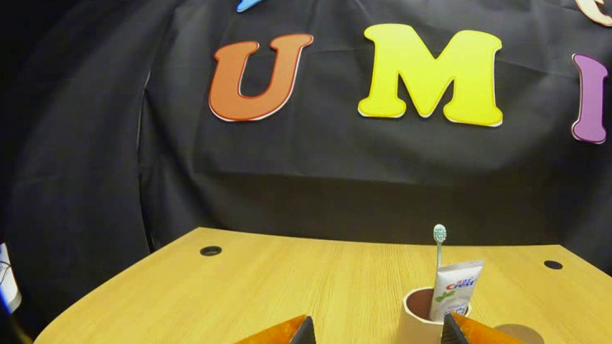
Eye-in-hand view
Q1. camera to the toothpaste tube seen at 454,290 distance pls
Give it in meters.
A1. 0.178

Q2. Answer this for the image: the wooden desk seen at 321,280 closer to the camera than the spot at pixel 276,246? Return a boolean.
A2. true

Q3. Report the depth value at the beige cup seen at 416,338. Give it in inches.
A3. 7.3

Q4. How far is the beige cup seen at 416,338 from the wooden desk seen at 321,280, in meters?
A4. 0.237

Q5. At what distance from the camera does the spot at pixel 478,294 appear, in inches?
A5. 12.2

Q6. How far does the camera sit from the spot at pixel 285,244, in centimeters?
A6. 57.7

